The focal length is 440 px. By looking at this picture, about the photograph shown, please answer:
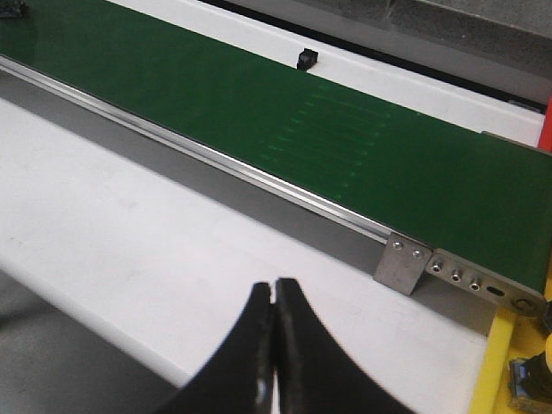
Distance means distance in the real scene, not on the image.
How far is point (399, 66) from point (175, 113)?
340mm

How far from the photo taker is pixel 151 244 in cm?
40.5

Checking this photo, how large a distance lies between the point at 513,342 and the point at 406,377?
95 millimetres

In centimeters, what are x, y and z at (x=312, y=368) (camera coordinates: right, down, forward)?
(0.6, 2.7, 7.5)

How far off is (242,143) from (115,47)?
0.683 feet

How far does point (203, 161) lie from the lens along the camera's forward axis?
0.40 metres

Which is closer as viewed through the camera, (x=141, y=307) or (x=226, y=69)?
(x=141, y=307)

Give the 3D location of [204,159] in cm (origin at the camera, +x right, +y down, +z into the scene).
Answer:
(-6.5, -4.3, 39.6)

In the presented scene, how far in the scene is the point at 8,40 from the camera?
19.04 inches

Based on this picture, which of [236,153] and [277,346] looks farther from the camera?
[236,153]

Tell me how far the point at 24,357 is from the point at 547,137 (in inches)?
47.14

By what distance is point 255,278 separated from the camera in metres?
0.39

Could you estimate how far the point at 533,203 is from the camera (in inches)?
14.20

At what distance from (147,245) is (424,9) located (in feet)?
1.36

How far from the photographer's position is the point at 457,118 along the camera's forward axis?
53.5 cm

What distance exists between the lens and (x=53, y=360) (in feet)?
3.61

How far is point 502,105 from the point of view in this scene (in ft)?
1.81

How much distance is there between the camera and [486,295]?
0.33 m

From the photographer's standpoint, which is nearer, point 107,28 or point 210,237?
point 210,237

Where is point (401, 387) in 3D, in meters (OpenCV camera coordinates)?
(0.093, 0.134, 0.333)

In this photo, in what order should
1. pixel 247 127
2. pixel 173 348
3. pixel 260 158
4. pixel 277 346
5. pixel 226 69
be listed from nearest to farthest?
1. pixel 277 346
2. pixel 173 348
3. pixel 260 158
4. pixel 247 127
5. pixel 226 69

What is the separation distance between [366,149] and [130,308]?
24.3 cm

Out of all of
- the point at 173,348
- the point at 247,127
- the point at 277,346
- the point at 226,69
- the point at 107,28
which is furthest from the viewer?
the point at 107,28
